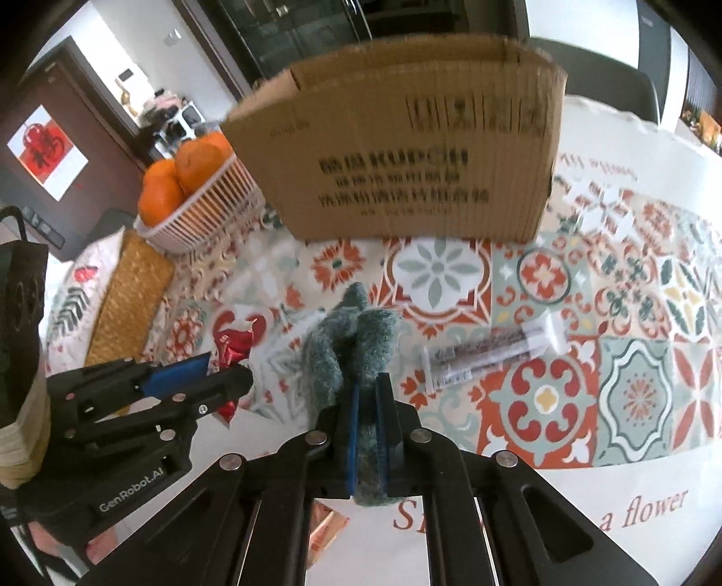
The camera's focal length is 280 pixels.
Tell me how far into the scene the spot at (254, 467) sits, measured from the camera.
Approximately 0.069 metres
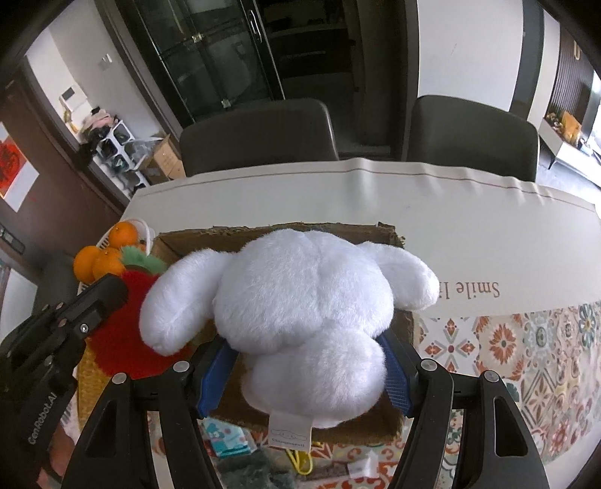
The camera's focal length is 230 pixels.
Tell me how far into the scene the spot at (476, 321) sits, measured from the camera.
Approximately 0.242 metres
